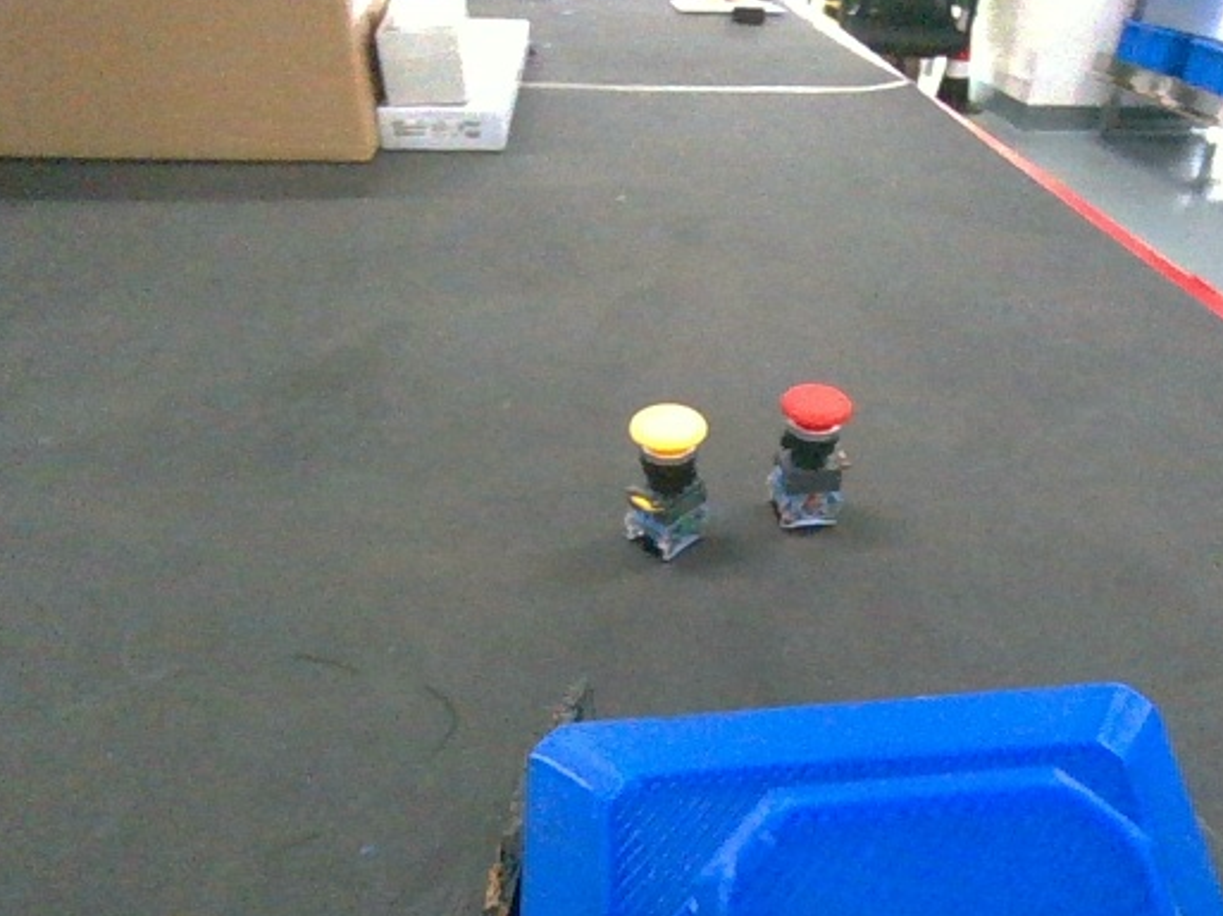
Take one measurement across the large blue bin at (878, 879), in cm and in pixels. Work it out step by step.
True span ≈ 4.8 cm
Endpoints: (525, 879), (1214, 879)
Span in the image = 1214 − 525 = 689 px
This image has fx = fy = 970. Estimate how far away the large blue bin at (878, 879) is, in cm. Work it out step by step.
Depth = focal length × true span ÷ span in the image = 970 × 4.8 ÷ 689 = 6.8 cm
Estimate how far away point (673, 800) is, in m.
0.07
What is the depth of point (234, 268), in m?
0.81
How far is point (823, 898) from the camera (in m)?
0.06
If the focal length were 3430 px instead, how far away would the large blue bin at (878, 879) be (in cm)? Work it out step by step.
Depth = focal length × true span ÷ span in the image = 3430 × 4.8 ÷ 689 = 23.9 cm
